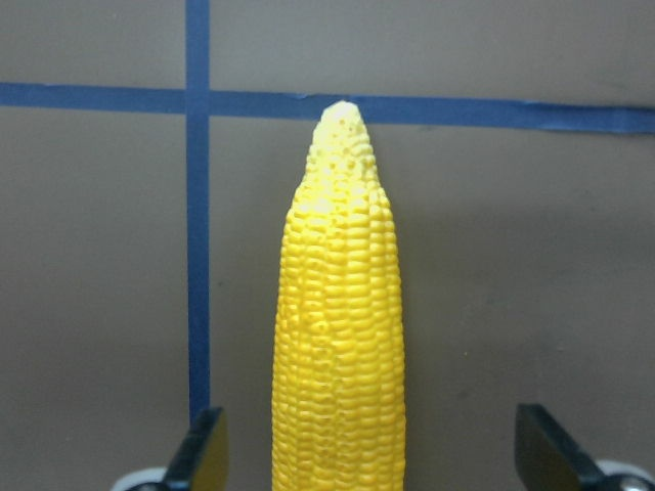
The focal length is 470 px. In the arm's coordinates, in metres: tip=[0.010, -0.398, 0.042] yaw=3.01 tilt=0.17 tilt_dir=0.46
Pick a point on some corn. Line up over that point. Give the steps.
Corn: at (340, 348)
Spot straight below the gripper: (366, 417)
Error right in the image ≈ -0.009 m
Error up in the image ≈ 0.025 m
Image right, in the arm's axes = (cos(yaw), sin(yaw)) = (cos(3.01), sin(3.01)) = (-0.991, 0.131)
Image up, in the arm's axes = (-sin(yaw), cos(yaw)) = (-0.131, -0.991)
Move = error right · image right + error up · image up = -0.009 · (-0.991, 0.131) + 0.025 · (-0.131, -0.991) = (0.006, -0.026) m
New position = tip + move = (0.010, -0.398) + (0.006, -0.026) = (0.016, -0.424) m
Distance to move = √(0.006² + (-0.026)²) = 0.027 m
Lined up before the move (within 0.02 m)? 0.027 ≥ 0.02, so no
